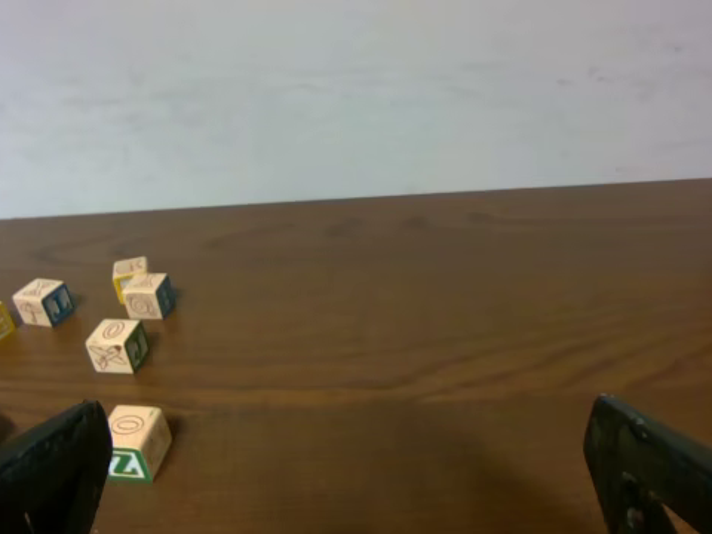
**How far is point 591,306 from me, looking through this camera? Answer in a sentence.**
Measured from the camera, point 591,306 is 40.8 cm away.

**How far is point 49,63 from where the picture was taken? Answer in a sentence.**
The z-distance from the camera to point 49,63 is 50.7 cm.

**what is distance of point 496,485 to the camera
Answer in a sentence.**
Point 496,485 appears at a camera distance of 26.9 cm.

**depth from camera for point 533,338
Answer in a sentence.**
Point 533,338 sits 37.4 cm from the camera.

